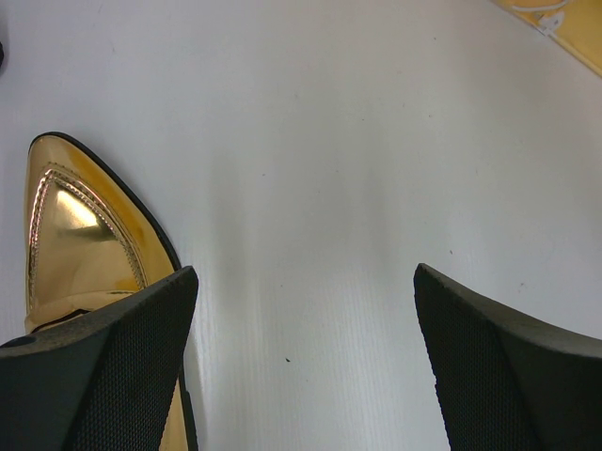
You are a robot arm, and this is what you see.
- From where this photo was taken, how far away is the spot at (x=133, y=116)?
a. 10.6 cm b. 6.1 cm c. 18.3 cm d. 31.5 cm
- d
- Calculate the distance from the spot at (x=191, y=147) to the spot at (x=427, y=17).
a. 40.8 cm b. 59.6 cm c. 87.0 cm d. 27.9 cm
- d
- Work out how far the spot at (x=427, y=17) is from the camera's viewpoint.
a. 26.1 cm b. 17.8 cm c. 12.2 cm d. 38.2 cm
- d
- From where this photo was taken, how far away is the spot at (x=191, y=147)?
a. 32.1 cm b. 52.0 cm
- a
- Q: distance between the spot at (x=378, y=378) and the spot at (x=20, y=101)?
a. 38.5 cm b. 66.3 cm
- a
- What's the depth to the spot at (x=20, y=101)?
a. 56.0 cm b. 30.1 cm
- b
